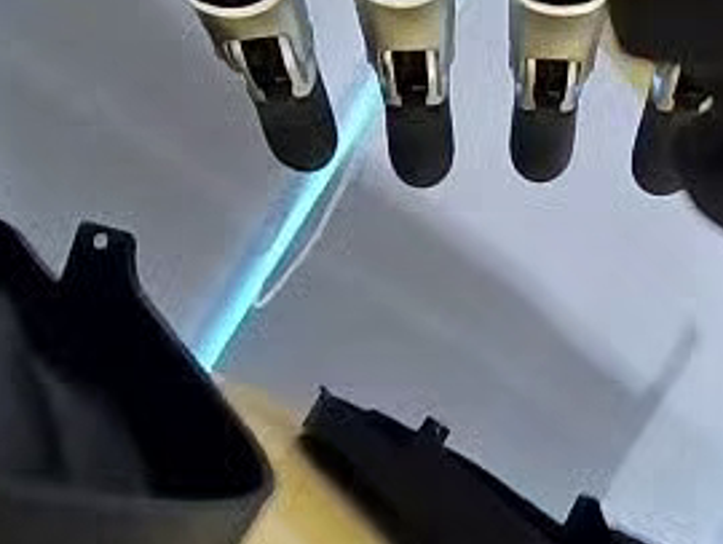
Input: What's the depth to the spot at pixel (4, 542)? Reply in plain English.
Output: The camera is 13.4 centimeters from the spot at pixel (4, 542).
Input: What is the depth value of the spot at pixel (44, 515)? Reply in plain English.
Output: About 13.6 centimeters.
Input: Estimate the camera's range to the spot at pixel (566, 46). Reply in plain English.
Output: I'd say 17.7 centimeters.
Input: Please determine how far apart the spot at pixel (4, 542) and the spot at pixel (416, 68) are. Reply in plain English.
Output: Looks like 12.5 centimeters.
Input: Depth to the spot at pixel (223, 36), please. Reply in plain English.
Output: It's about 15.9 centimeters away.
